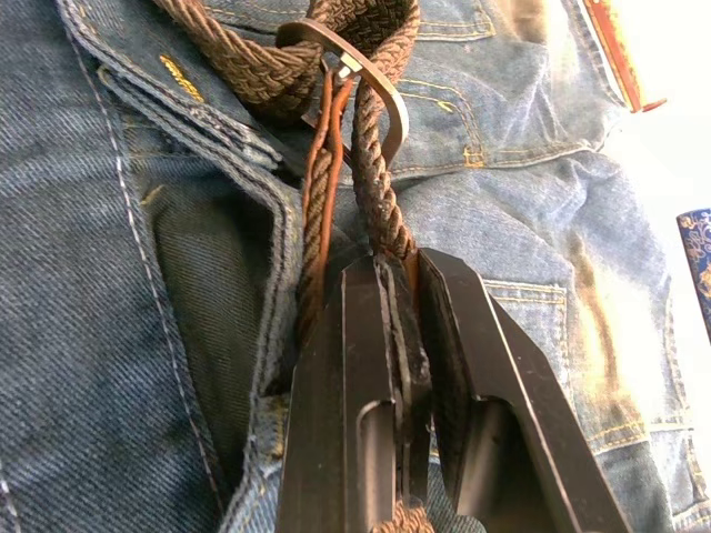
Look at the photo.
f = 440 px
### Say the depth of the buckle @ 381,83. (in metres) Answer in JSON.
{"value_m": 0.103}

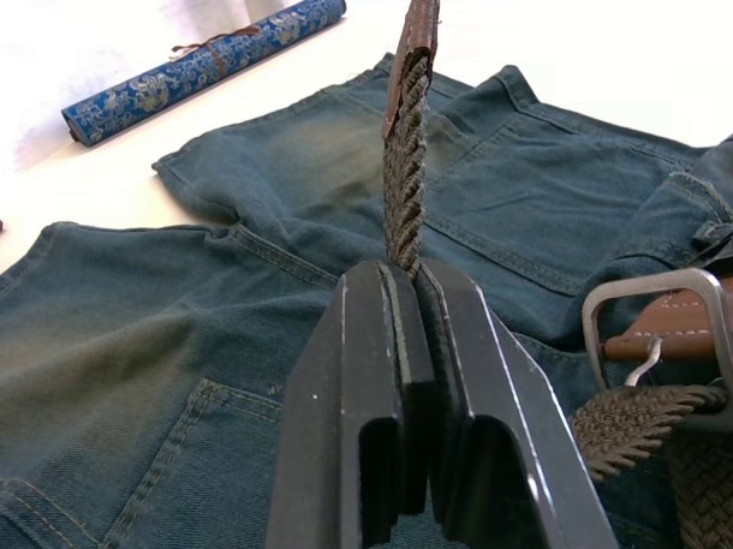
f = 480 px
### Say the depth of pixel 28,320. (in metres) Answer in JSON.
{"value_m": 0.298}

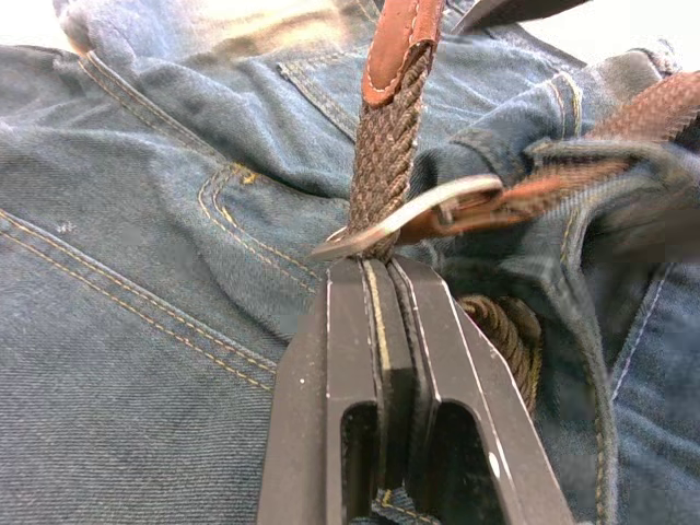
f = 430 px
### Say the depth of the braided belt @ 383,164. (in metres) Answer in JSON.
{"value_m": 0.090}

